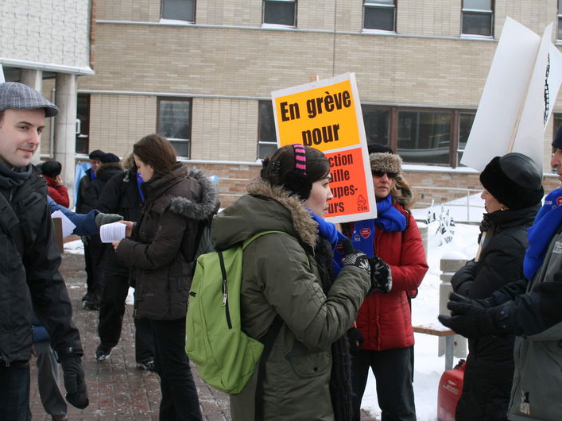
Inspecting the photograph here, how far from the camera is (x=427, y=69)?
21.8 meters

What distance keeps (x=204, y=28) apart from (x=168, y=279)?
17.3m

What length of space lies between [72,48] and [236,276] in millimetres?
15439

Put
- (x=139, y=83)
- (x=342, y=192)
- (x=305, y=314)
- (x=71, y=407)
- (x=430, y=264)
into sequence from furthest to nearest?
1. (x=139, y=83)
2. (x=430, y=264)
3. (x=71, y=407)
4. (x=342, y=192)
5. (x=305, y=314)

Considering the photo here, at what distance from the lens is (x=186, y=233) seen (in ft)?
16.5

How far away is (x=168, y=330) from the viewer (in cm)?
488

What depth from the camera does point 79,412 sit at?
19.1 feet

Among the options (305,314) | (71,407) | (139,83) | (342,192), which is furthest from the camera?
(139,83)

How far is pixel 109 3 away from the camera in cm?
2134

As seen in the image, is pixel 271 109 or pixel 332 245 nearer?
pixel 332 245

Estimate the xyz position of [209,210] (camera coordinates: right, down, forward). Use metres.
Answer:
(-0.47, 0.00, 4.99)

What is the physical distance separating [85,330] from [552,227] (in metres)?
6.64

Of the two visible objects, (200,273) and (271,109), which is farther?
(271,109)

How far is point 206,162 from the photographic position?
71.0 feet

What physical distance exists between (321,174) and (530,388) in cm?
124

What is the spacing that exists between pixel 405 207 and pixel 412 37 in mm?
18088

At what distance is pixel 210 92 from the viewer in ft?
70.6

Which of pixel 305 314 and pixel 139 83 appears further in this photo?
pixel 139 83

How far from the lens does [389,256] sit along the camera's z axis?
436 centimetres

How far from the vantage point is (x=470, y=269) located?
3.84m

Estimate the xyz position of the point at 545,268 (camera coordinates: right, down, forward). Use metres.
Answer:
(1.09, 0.24, 3.10)

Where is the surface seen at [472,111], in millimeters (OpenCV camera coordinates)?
(5603, -2895, 22102)

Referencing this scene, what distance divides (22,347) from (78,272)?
10548 mm
